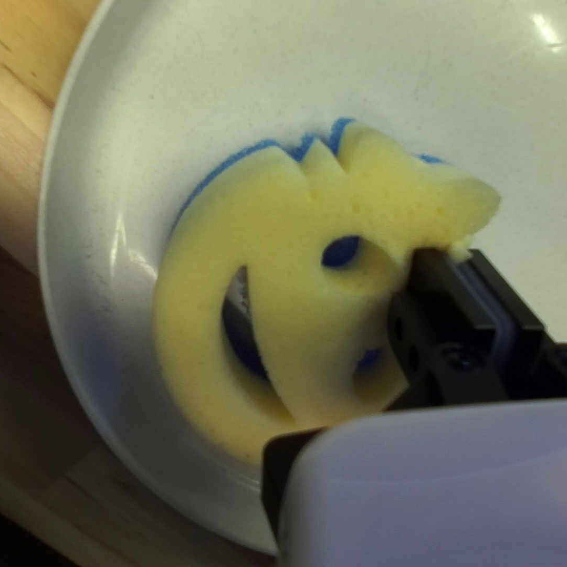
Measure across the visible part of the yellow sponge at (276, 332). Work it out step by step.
True span ≈ 10.6 cm
Edge pixels: (218, 446), (379, 131)
Span in the image = √((379 − 218)² + (446 − 131)²) = 354 px
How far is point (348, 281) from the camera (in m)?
0.158
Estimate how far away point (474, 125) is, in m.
0.185
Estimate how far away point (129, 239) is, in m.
0.184
